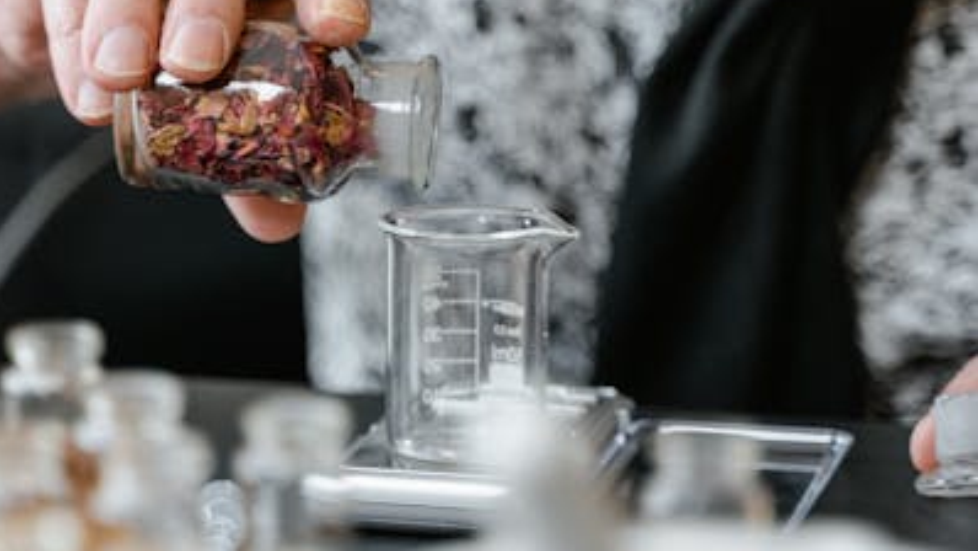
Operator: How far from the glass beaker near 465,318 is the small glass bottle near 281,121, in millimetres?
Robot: ~70 mm
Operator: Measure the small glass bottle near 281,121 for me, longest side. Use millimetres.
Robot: ~76 mm
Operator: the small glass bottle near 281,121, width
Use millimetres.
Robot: ~42 mm
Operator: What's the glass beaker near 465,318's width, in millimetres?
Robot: ~39 mm
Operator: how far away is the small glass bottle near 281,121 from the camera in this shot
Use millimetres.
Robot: ~761 mm
